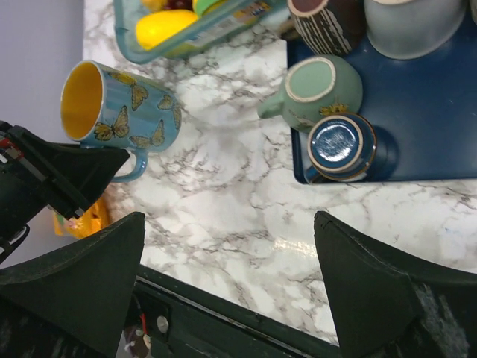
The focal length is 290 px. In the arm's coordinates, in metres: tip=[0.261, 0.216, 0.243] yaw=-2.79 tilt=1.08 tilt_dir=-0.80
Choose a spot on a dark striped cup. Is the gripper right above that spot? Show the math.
Dark striped cup: pixel (330, 25)
Spot straight below the gripper: (356, 206)
Gap right in the picture ≈ 0.005 m (as if seen from straight overhead; perspective puts the point's pixel left of the landing spot)
Gap up in the picture ≈ 0.174 m
Picture right, in the arm's axes = (cos(yaw), sin(yaw)) = (cos(-2.79), sin(-2.79)) = (-0.939, -0.344)
Picture up, in the arm's axes = (-sin(yaw), cos(yaw)) = (0.344, -0.939)
Move = gap right * picture right + gap up * picture up = 0.005 * (-0.939, -0.344) + 0.174 * (0.344, -0.939) = (0.055, -0.165) m
Target = tip + move = (0.261, 0.216) + (0.055, -0.165) = (0.316, 0.051) m
Distance to move = sqrt(0.055^2 + (-0.165)^2) = 0.174 m
Lined up (within 0.02 m)? 0.174 >= 0.02, so no
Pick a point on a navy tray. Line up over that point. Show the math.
Navy tray: pixel (419, 100)
Spot straight below the gripper: (356, 206)
Gap right in the picture ≈ 0.069 m
Gap up in the picture ≈ 0.106 m
Picture right, in the arm's axes = (cos(yaw), sin(yaw)) = (cos(-2.79), sin(-2.79)) = (-0.939, -0.344)
Picture up, in the arm's axes = (-sin(yaw), cos(yaw)) = (0.344, -0.939)
Move = gap right * picture right + gap up * picture up = 0.069 * (-0.939, -0.344) + 0.106 * (0.344, -0.939) = (-0.028, -0.123) m
Target = tip + move = (0.261, 0.216) + (-0.028, -0.123) = (0.233, 0.093) m
Distance to move = sqrt((-0.028)^2 + (-0.123)^2) = 0.126 m
Lined up before the move (within 0.02 m)? 0.126 >= 0.02, so no
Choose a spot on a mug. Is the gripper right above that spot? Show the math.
Mug: pixel (112, 107)
Spot straight below the gripper: (356, 206)
Gap right in the picture ≈ -0.181 m
Gap up in the picture ≈ 0.105 m
Picture right, in the arm's axes = (cos(yaw), sin(yaw)) = (cos(-2.79), sin(-2.79)) = (-0.939, -0.344)
Picture up, in the arm's axes = (-sin(yaw), cos(yaw)) = (0.344, -0.939)
Move = gap right * picture right + gap up * picture up = -0.181 * (-0.939, -0.344) + 0.105 * (0.344, -0.939) = (0.206, -0.036) m
Target = tip + move = (0.261, 0.216) + (0.206, -0.036) = (0.467, 0.180) m
Distance to move = sqrt(0.206^2 + (-0.036)^2) = 0.209 m
Lined up (within 0.02 m)? 0.209 >= 0.02, so no
